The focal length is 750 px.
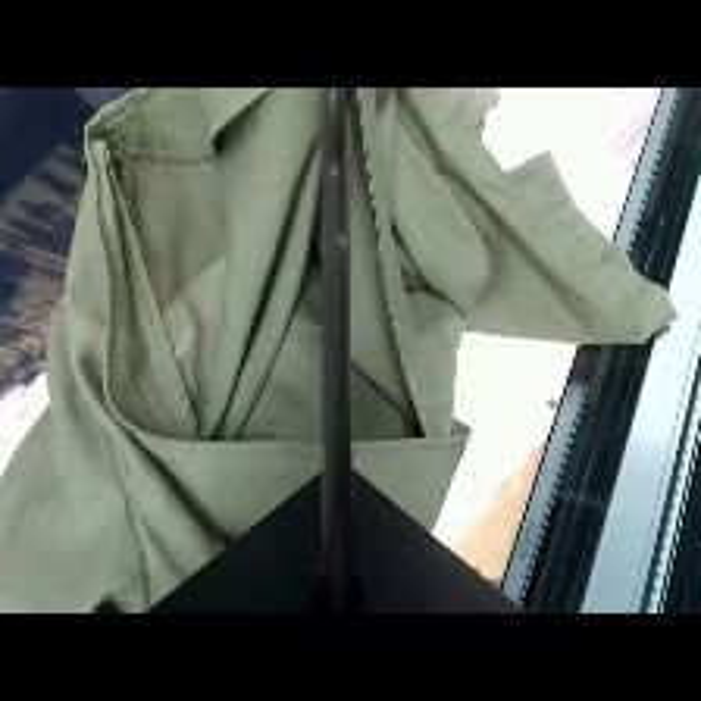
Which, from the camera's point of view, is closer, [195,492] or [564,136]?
[195,492]

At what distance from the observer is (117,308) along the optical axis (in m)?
0.353

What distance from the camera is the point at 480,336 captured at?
0.460 m

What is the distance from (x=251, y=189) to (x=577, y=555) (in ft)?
0.844

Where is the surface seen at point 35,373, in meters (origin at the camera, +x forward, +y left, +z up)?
(0.427, 0.166, -0.006)

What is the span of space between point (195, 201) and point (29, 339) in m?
0.133

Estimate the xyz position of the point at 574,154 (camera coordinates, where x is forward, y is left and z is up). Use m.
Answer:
(0.535, -0.176, 0.149)

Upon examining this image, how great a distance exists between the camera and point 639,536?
0.409 metres

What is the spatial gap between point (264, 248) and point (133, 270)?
0.213ft

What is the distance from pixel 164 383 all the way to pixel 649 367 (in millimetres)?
293

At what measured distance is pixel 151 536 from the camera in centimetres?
32.8

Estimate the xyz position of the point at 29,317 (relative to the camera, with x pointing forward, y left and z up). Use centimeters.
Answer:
(44.1, 17.5, 2.7)

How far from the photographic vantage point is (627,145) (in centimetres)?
54.3

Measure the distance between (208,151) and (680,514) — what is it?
0.324m

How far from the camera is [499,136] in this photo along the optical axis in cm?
53.7

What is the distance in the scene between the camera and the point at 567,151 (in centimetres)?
53.6

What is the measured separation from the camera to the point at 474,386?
1.456 feet

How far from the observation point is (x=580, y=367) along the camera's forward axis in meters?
0.456

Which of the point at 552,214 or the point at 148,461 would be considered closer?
the point at 148,461

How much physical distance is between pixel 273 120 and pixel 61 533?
222mm

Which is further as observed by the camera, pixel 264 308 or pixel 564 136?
pixel 564 136
